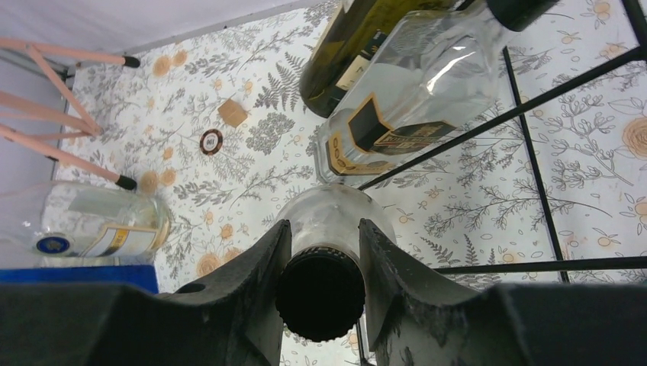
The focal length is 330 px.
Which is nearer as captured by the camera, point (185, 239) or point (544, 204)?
point (544, 204)

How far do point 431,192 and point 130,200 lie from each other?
14.89 inches

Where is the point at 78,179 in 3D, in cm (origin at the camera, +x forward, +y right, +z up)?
(58.1, -44.1, 1.3)

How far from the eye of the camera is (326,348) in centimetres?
36.2

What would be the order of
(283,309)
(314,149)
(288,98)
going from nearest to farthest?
1. (283,309)
2. (314,149)
3. (288,98)

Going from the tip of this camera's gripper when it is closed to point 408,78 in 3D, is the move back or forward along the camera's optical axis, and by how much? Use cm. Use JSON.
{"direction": "forward", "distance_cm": 5.7}

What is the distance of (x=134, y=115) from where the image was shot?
1.831 feet

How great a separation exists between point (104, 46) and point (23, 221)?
419 millimetres

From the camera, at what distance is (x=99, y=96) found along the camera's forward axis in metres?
0.60

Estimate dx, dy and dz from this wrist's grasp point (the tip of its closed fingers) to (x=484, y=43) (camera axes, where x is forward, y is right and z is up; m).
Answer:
(0.029, 0.087, 0.097)

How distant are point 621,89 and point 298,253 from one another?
0.36 meters

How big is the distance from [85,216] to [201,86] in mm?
251

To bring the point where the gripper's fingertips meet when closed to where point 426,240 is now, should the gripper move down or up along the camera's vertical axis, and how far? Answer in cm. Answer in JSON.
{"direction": "down", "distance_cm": 3.8}

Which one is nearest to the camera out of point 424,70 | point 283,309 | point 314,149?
point 283,309

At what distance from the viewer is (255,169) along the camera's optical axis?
44.2cm

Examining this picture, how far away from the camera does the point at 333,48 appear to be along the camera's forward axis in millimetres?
301

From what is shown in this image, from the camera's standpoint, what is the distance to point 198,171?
1.572 ft

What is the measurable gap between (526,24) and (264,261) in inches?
6.83

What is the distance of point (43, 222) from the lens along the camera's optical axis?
341 millimetres

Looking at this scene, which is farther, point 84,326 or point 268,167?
point 268,167

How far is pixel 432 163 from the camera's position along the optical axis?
0.36 m

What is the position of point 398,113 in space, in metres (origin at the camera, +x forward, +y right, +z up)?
(0.221, 0.048, 0.049)

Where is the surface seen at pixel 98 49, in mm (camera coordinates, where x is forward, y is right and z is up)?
(616, -432, 260)

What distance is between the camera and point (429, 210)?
0.35m

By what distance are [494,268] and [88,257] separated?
1.498 ft

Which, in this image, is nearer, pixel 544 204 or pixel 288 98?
pixel 544 204

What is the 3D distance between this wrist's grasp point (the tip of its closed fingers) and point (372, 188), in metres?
0.23
